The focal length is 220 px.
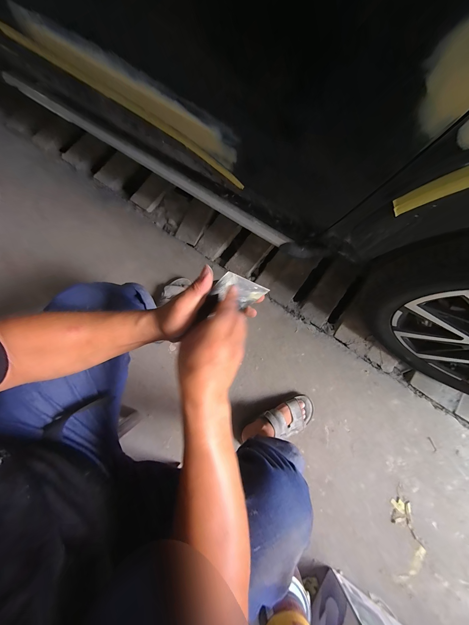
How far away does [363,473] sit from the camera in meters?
0.716

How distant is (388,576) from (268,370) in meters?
0.681

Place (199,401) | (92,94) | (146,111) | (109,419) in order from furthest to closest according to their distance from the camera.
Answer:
(92,94)
(146,111)
(109,419)
(199,401)

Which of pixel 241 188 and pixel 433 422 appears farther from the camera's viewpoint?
pixel 433 422

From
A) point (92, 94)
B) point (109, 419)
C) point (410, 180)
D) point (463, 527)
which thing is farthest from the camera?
point (463, 527)

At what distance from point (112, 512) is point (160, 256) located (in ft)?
2.711

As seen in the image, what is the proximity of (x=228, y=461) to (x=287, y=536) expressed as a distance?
0.416 ft

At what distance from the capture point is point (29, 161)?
0.994 m

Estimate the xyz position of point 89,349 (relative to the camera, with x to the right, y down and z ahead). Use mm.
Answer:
(-193, 49, 293)

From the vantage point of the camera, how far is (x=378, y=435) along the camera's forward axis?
29.07 inches

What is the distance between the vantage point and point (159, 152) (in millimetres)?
669

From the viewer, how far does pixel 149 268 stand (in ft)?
2.974

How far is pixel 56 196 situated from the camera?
95.6 cm

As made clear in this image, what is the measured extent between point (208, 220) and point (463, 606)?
1549mm

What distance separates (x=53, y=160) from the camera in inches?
39.27

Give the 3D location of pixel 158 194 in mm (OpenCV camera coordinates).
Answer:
(-347, -539, 999)

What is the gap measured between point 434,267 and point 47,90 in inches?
46.45

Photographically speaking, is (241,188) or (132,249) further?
(132,249)

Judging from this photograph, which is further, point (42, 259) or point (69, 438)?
point (42, 259)

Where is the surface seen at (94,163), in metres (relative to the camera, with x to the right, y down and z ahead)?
(-0.703, -0.748, 1.105)

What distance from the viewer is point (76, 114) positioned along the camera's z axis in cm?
70.9

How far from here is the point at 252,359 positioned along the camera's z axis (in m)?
0.799

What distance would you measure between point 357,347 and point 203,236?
2.576 ft
